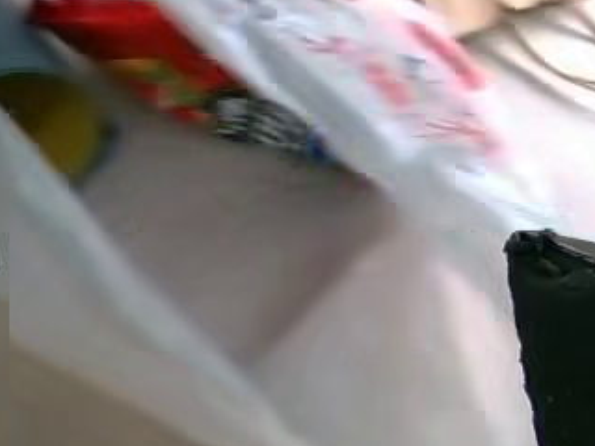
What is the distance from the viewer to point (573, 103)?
0.40 meters

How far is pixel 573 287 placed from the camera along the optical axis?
0.09 metres

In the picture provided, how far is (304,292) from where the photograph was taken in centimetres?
26.1

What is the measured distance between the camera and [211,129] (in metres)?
0.29

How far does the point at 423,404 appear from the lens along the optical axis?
0.24m

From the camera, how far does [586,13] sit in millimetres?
457

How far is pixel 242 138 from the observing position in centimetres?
29.3

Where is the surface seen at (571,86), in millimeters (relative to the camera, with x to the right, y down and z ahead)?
(141, -72, 406)

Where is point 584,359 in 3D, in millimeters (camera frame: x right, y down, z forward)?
(31, 15, 86)

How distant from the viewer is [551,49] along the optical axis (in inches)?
16.68

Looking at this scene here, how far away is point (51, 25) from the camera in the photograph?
0.846 feet

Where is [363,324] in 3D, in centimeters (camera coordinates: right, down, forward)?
(2.2, 3.5, 26.0)
